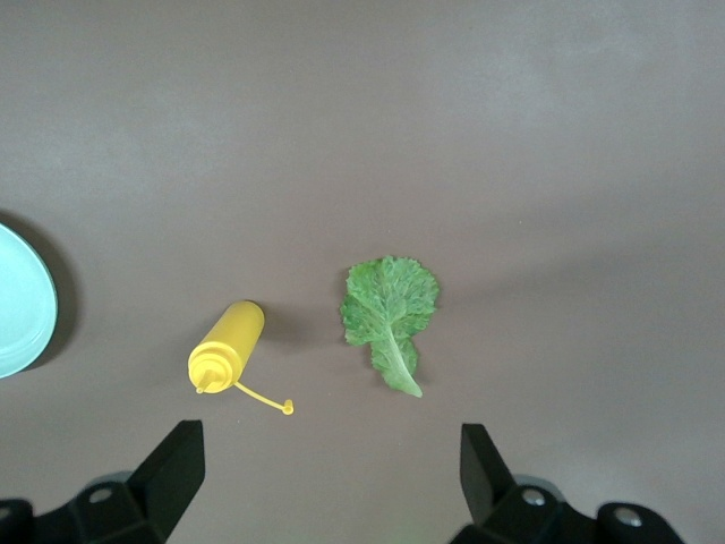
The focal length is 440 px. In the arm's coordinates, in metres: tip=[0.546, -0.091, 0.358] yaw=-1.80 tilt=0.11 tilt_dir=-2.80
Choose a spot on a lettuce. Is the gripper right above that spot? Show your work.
Lettuce: at (387, 307)
Going straight down, the gripper lands at: (334, 262)
Error right in the image ≈ 0.061 m
Error up in the image ≈ -0.053 m
Image right, in the arm's axes = (cos(yaw), sin(yaw)) = (cos(-1.80), sin(-1.80)) = (-0.227, -0.974)
Image up, in the arm's axes = (-sin(yaw), cos(yaw)) = (0.974, -0.227)
Move = error right × image right + error up × image up = 0.061 × (-0.227, -0.974) + (-0.053) × (0.974, -0.227) = (-0.065, -0.047) m
New position = tip + move = (0.546, -0.091) + (-0.065, -0.047) = (0.481, -0.138) m
Length of the move = √((-0.065)² + (-0.047)²) = 0.080 m
Lined up (within 0.02 m)? 0.080 ≥ 0.02, so no
